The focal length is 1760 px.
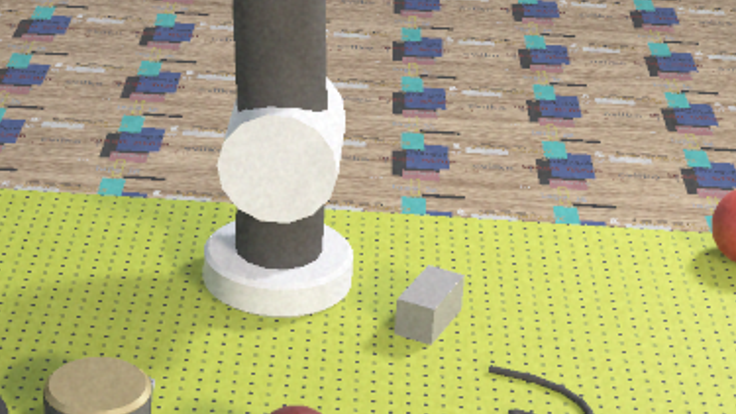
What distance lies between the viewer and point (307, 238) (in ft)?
5.125

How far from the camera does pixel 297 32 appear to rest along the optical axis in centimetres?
146.6

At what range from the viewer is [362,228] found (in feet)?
5.633

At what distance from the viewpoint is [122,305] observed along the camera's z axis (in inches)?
61.54

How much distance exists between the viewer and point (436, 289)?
5.087 feet

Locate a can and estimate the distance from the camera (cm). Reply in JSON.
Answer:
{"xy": [97, 403], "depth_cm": 136.5}

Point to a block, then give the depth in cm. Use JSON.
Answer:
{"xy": [428, 305], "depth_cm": 152.6}

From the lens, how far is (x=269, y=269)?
1.565 metres

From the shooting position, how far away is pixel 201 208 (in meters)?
1.732

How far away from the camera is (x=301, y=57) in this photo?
1.477 m
